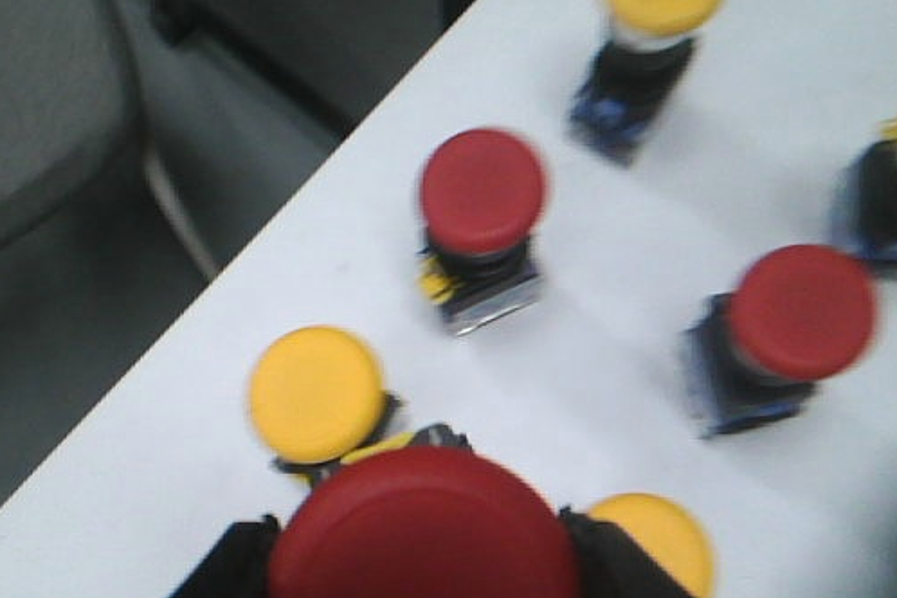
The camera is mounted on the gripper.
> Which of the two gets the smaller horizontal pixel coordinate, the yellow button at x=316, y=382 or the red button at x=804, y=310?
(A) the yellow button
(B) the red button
A
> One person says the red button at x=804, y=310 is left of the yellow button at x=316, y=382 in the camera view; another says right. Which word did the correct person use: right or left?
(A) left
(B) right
B
